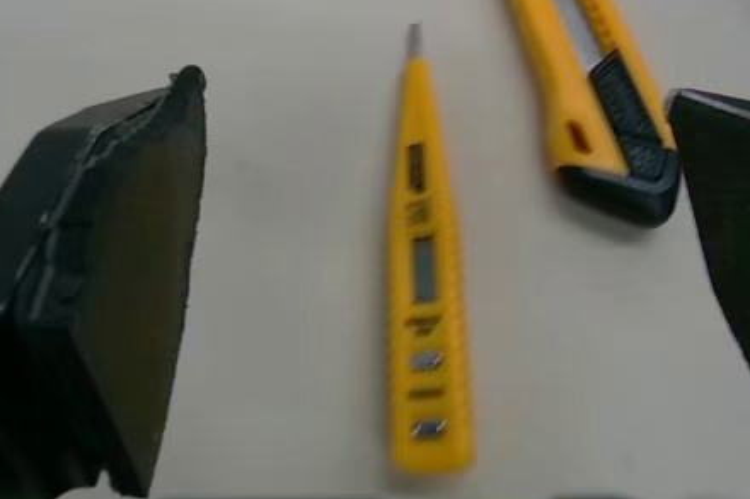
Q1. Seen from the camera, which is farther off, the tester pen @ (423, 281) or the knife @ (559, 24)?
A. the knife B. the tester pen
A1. A

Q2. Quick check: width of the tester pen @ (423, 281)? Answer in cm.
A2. 1.8 cm

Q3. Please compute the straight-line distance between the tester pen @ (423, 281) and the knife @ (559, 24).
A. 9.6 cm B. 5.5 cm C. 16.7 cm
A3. A

